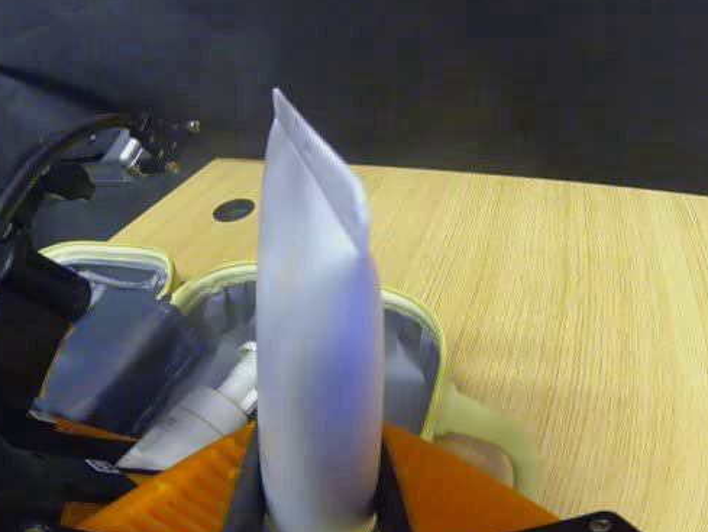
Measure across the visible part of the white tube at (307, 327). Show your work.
Actual span ~ 2.8 cm
Endpoints: (255, 327), (384, 327)
Span in pixels = 384 - 255 = 129 px
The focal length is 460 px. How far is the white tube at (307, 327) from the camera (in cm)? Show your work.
Depth = focal length * actual span / span in pixels = 460 * 2.8 / 129 = 10.0 cm
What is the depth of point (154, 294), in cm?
33.7
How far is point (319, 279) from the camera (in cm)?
9.2
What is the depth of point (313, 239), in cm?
9.5
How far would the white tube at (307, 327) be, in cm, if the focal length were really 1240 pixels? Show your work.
Depth = focal length * actual span / span in pixels = 1240 * 2.8 / 129 = 26.9 cm
